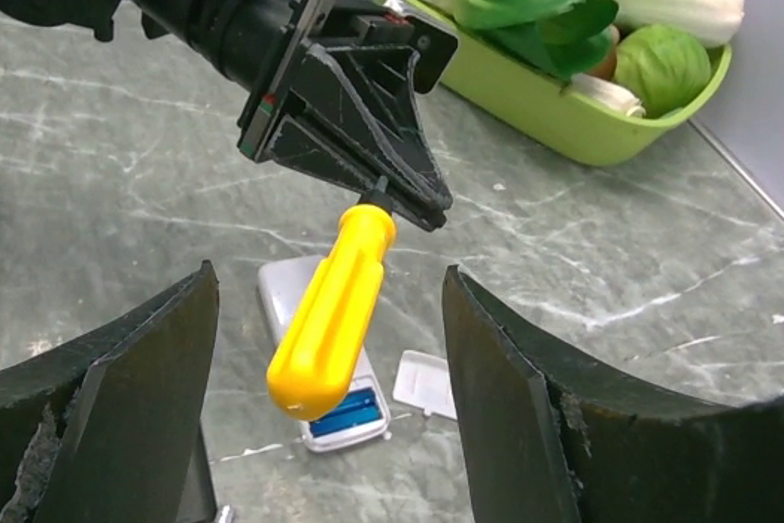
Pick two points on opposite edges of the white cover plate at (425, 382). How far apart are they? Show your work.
Actual size ≈ 3.7 cm
Edge pixels: (423, 409), (434, 357)
Size in the image = √((434 - 423)² + (409 - 357)²) = 53 px
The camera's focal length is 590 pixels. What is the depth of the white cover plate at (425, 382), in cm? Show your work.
Depth = focal length × actual size / size in the image = 590 × 3.7 / 53 = 41.2 cm
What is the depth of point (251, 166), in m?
0.498
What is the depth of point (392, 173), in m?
0.229
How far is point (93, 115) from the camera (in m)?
0.508
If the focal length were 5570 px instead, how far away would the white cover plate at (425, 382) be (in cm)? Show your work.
Depth = focal length × actual size / size in the image = 5570 × 3.7 / 53 = 388.8 cm
